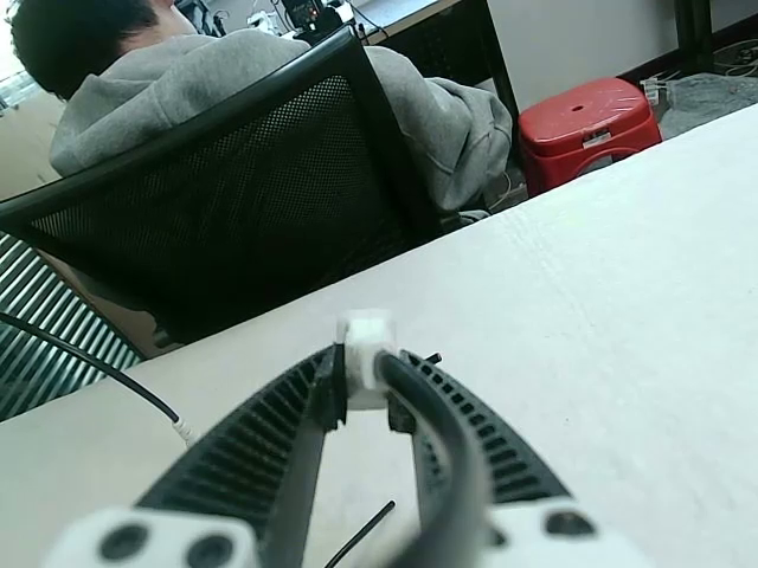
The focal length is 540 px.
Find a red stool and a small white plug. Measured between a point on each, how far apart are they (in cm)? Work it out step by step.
Red stool: at (586, 120), depth ~ 89.3 cm
Small white plug: at (364, 356), depth ~ 13.1 cm
Difference across the image ~ 45.2 cm
Depth difference = 89.3 - 13.1 = 76.2 cm
Distance = sqrt(difference across the image**2 + depth difference**2) = sqrt(45.2**2 + 76.2**2) = 88.6 cm
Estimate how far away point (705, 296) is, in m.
0.32
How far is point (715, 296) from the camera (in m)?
0.31
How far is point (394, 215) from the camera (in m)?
0.64
